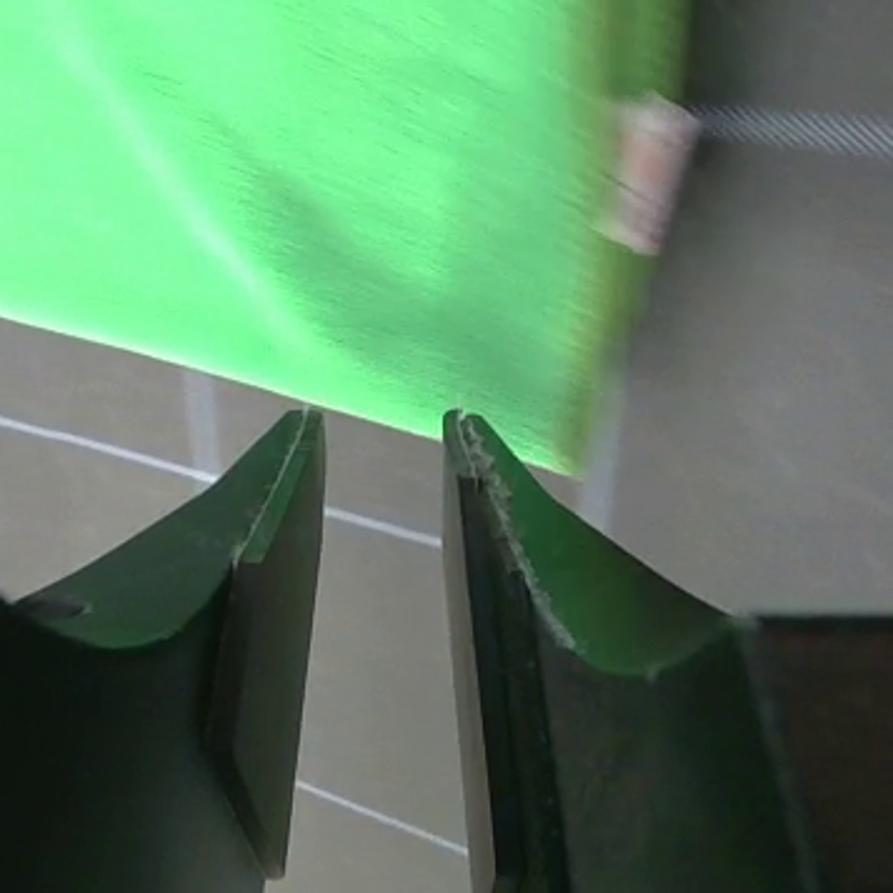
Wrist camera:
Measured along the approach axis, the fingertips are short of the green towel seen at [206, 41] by 8 centimeters.
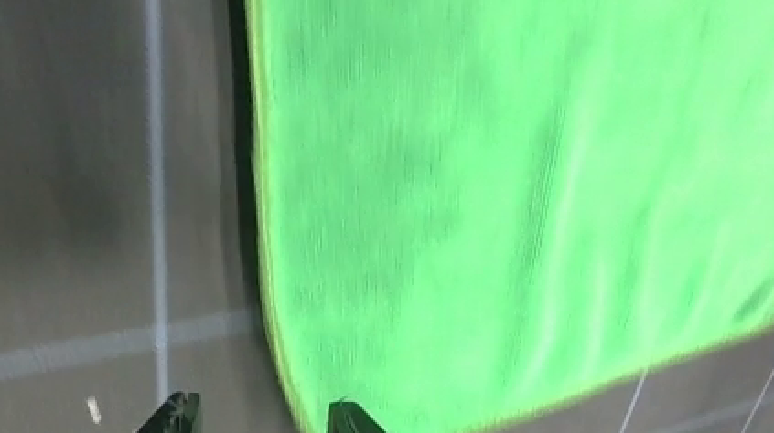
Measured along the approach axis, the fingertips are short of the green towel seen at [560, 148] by 10 centimeters.
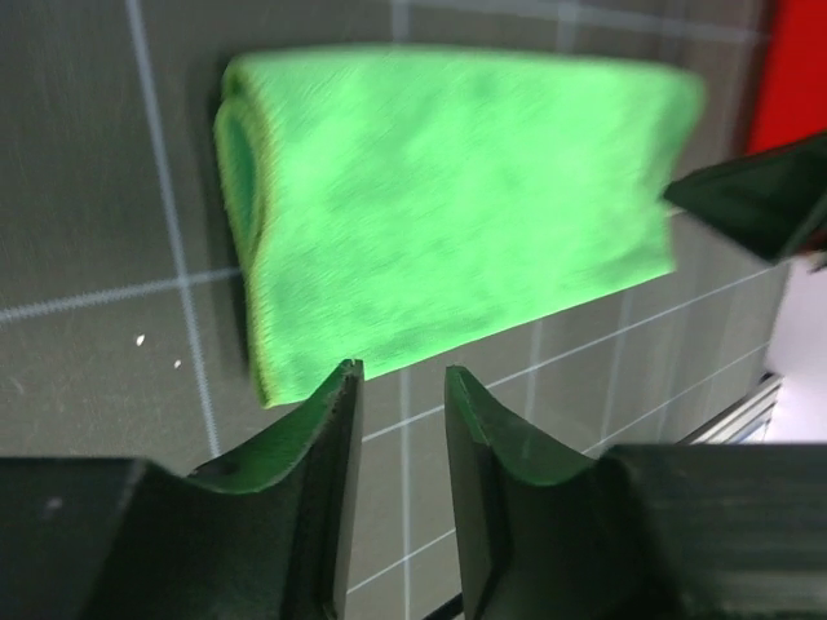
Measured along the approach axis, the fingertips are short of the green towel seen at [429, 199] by 11 centimeters.
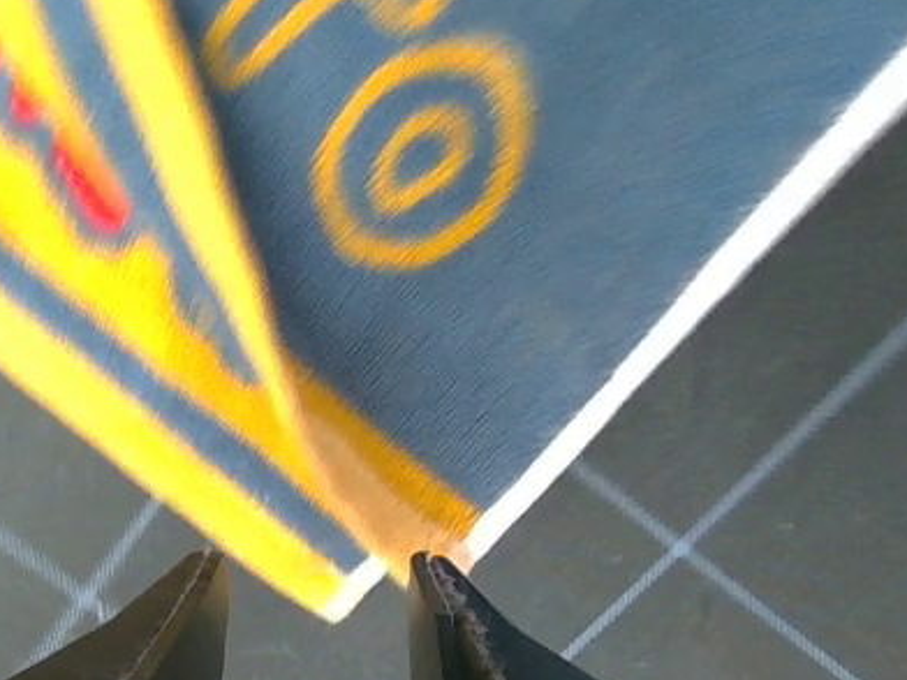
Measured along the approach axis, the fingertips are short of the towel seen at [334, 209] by 8 centimeters.
